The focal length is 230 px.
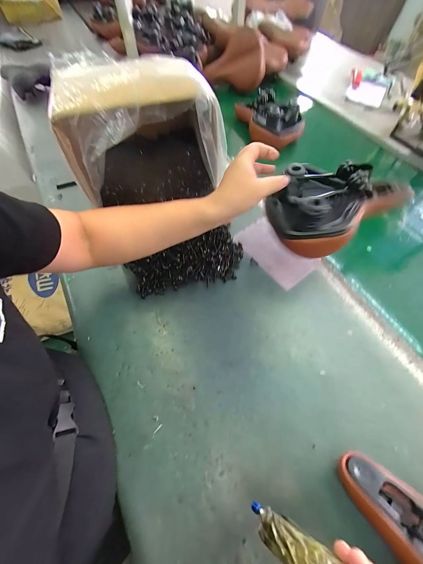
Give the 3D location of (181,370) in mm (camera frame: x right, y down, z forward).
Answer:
(-52, 154, 398)

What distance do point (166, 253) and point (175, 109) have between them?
257mm

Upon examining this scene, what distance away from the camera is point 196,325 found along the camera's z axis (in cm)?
43.5

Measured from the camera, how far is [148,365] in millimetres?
398

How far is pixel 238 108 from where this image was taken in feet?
2.566

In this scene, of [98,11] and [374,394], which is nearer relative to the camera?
[374,394]

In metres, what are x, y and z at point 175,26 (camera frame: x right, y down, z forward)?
(-0.158, -1.121, 0.998)

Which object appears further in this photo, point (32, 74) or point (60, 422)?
point (32, 74)

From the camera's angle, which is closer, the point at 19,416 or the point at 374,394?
the point at 19,416

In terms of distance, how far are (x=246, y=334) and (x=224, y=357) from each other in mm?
58

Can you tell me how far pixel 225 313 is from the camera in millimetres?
443

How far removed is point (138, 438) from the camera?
1.136 feet

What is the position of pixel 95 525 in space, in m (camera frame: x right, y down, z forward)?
(-0.142, 0.299, 0.279)

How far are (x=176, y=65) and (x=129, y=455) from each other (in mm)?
665

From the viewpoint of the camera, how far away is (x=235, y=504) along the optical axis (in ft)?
1.031

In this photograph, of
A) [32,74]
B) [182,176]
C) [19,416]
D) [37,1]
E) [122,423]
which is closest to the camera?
[19,416]

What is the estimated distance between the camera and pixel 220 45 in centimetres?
94.2

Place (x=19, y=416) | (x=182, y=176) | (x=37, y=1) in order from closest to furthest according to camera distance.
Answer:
(x=19, y=416), (x=182, y=176), (x=37, y=1)

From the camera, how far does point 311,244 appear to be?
378 millimetres

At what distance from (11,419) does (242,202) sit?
0.353 meters

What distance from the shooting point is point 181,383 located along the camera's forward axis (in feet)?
1.269

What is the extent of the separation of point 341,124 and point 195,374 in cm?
101.1

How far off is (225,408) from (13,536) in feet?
0.856
